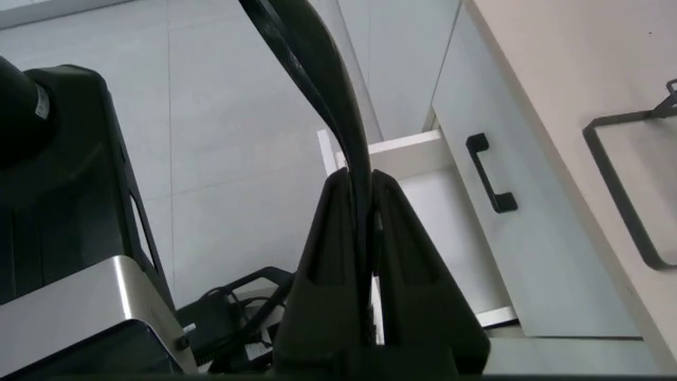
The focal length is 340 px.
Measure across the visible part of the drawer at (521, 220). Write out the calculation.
True size ≈ 35.4 cm
Edge pixels: (442, 69), (583, 336)
Size in pixels = √((583 - 442)² + (336 - 69)²) = 302 px
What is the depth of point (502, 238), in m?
0.413
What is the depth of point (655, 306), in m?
0.215
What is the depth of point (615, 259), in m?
0.231
